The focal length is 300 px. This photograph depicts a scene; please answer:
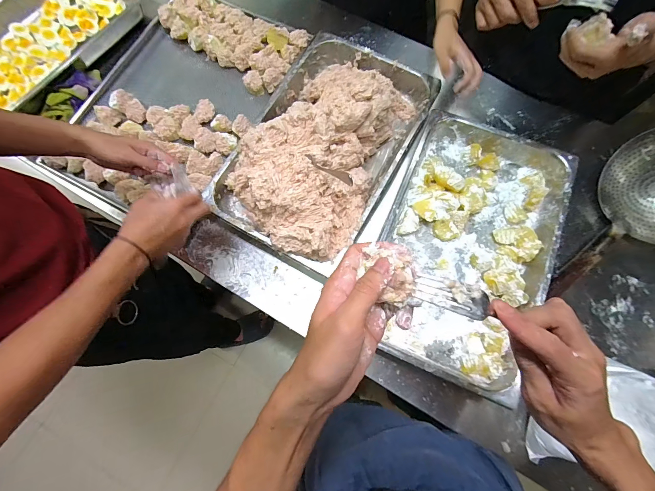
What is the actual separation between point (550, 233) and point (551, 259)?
60mm

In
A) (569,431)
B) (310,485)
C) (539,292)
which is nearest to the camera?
(569,431)

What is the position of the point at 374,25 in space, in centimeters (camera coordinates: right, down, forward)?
(13.6, -63.7, 87.8)

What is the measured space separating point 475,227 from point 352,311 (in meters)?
0.56

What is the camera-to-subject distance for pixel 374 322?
10.94 inches

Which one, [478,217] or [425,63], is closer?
[478,217]

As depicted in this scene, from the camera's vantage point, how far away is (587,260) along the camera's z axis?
63.0cm

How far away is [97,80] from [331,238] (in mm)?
792

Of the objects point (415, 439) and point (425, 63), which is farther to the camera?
point (425, 63)

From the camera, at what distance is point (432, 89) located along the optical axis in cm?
73.3

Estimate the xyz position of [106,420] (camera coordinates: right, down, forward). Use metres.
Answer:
(-1.228, 0.971, 1.681)

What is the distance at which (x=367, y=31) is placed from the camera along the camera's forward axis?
0.87 m

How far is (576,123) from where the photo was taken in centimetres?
77.7

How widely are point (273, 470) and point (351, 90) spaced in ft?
2.06

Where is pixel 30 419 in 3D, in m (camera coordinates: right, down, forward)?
(-1.374, 0.805, 1.400)

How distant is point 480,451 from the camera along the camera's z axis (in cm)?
50.6

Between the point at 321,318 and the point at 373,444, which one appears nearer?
the point at 321,318

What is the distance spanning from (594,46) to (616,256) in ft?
1.44

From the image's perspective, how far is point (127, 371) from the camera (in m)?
1.72

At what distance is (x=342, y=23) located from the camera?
893 millimetres

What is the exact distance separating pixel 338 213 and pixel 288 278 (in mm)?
177

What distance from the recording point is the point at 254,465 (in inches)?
10.30

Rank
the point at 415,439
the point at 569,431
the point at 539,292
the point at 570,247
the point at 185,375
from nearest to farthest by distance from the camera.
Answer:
the point at 569,431 < the point at 415,439 < the point at 539,292 < the point at 570,247 < the point at 185,375
